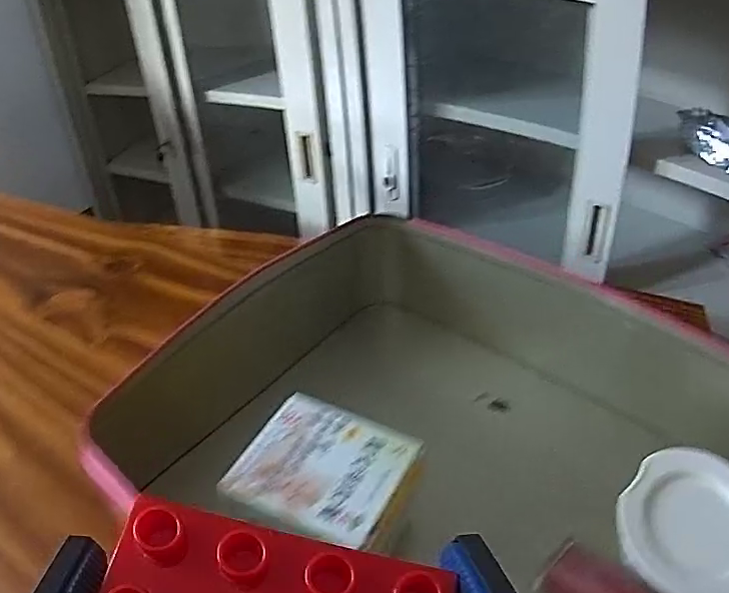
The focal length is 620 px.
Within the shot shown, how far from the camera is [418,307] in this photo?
1.031 ft

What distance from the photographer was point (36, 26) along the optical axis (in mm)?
1267

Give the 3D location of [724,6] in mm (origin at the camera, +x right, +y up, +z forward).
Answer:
(666, 541, 890)

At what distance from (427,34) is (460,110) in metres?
0.14

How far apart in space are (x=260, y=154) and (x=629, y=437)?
1182 millimetres

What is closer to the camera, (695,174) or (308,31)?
(695,174)

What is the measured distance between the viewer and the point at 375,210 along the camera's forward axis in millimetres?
1152

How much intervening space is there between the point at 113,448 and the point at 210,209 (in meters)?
1.27

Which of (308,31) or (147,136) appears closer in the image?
(308,31)

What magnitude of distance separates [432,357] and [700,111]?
88.0 centimetres

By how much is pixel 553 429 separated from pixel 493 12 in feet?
2.56

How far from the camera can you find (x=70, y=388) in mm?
282

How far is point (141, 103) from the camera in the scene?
1.56 meters

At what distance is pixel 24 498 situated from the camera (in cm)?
22.7

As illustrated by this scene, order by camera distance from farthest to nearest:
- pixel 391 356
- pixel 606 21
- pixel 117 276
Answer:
pixel 606 21
pixel 117 276
pixel 391 356

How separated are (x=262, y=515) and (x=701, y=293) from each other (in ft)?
3.49

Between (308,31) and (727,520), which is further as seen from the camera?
(308,31)

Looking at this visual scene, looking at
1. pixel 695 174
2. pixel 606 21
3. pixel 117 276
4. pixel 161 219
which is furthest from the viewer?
pixel 161 219

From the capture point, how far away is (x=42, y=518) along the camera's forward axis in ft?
0.72

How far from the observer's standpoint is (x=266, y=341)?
266 mm

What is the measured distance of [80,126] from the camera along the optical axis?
57.44 inches

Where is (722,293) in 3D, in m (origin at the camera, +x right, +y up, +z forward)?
(0.671, 0.028, 1.012)

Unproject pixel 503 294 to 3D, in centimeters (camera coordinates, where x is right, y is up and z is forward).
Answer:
(6.3, 0.2, 27.7)
